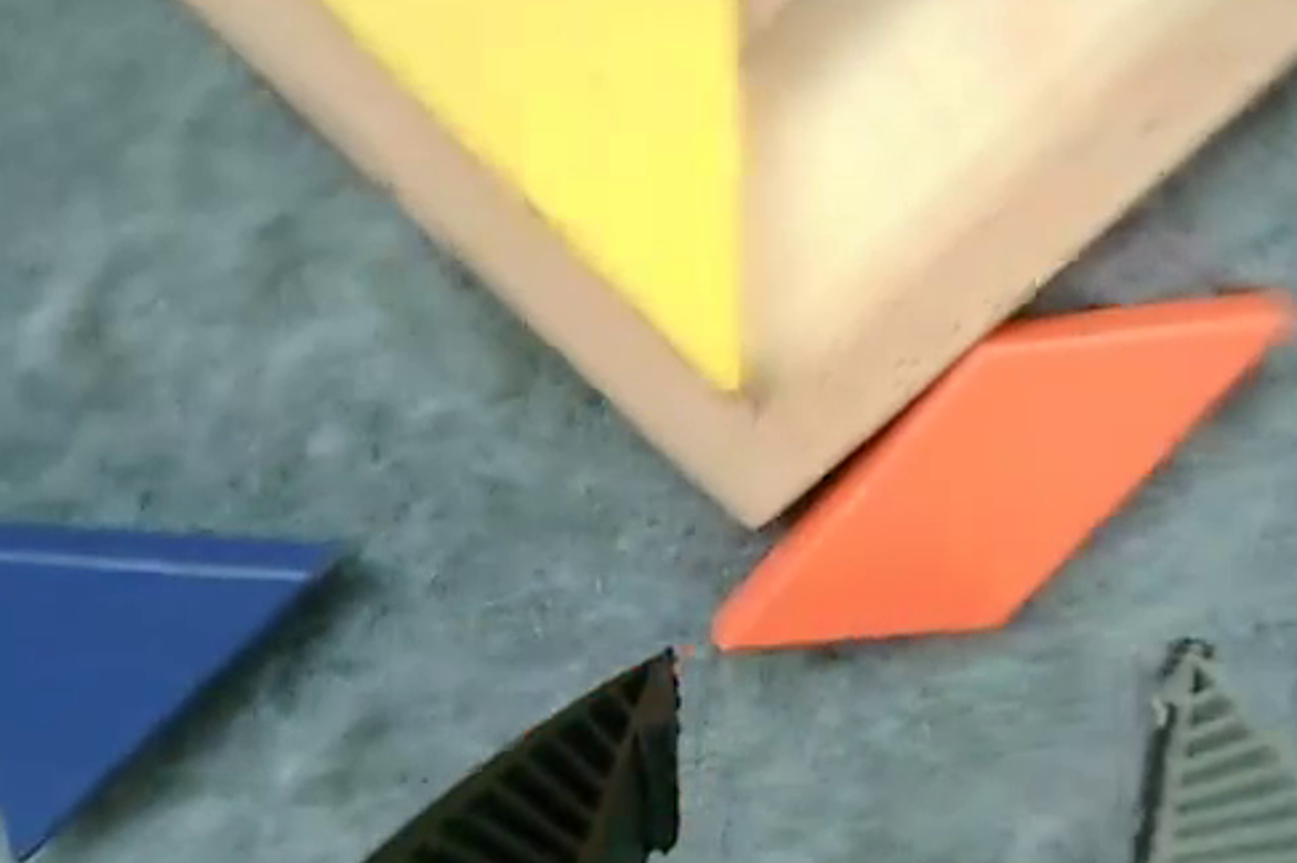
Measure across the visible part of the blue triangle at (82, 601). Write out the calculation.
True size ≈ 3.1 cm
Edges: (10, 523), (184, 710)
Apparent size = √((184 − 10)² + (710 − 523)²) = 255 px
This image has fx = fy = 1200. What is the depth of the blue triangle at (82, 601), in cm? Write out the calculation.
Depth = focal length × true size ÷ apparent size = 1200 × 3.1 ÷ 255 = 14.6 cm
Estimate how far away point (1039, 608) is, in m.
0.149
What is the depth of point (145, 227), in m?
0.136
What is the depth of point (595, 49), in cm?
12.1
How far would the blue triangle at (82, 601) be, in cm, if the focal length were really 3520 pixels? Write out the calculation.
Depth = focal length × true size ÷ apparent size = 3520 × 3.1 ÷ 255 = 42.8 cm
